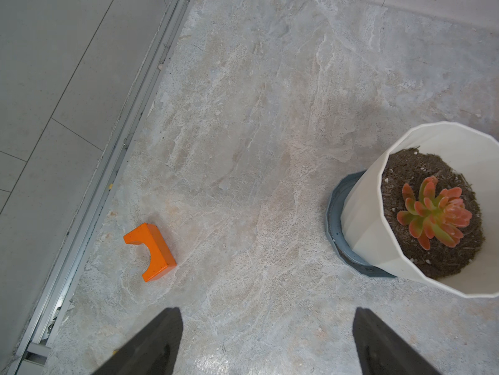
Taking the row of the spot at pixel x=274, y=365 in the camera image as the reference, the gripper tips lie above it.
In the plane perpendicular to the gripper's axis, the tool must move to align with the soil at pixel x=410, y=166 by 15 cm right and 1 cm up.
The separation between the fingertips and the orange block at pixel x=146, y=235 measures 22 cm.
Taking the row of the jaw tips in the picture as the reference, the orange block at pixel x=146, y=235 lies above it.
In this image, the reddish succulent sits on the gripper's right.
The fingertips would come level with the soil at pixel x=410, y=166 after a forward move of 15 cm.
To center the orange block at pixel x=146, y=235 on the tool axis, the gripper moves 15 cm left and 7 cm down.
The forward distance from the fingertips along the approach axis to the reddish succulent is 10 cm.
